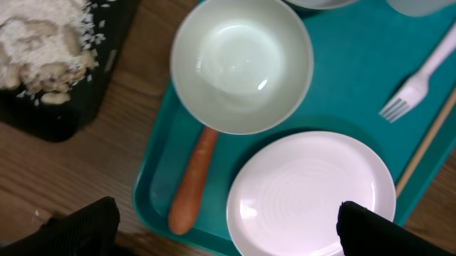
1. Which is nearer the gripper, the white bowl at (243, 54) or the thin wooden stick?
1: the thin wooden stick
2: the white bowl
2
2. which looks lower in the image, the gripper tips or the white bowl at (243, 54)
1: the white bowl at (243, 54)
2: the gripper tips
2
